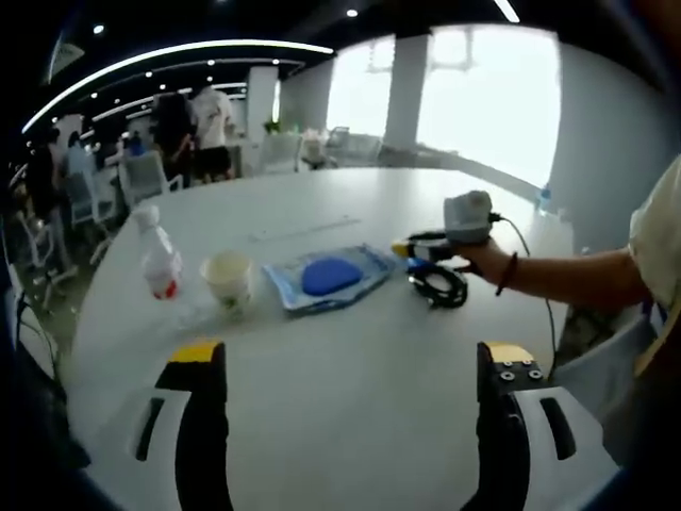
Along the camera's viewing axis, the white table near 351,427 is 17.6 centimeters out.
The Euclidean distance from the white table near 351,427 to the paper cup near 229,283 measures 20.8 centimeters.
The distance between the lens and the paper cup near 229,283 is 23.6 centimeters.
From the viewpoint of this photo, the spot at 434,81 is 204.3 centimeters away.
